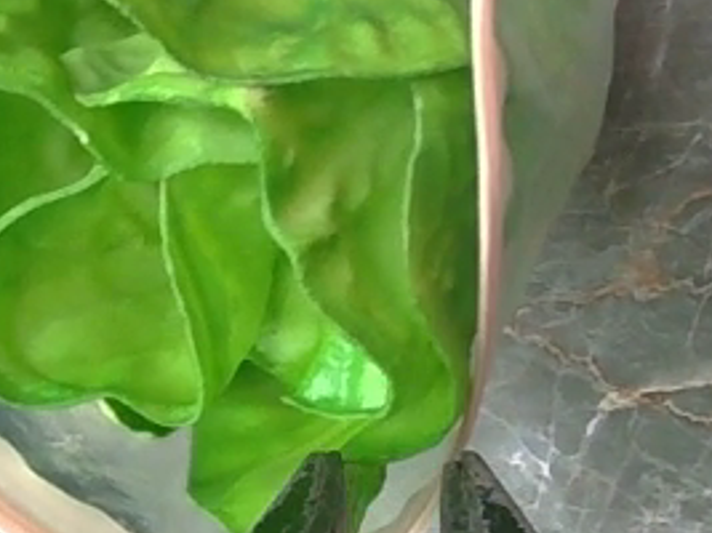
Tell me the distance from the viewpoint to the point at (654,454). 22.3 cm
please estimate depth for the point at (636,246) 24.5 cm
How far into the scene is the point at (636,281), counting from the camera? 24.1 cm
For this image, determine the depth of the point at (564,382). 24.8 cm
Which one's nearer, the point at (609,134) or the point at (89,118)? The point at (89,118)
The point at (564,382) from the point at (44,102), distance? 14.4 cm
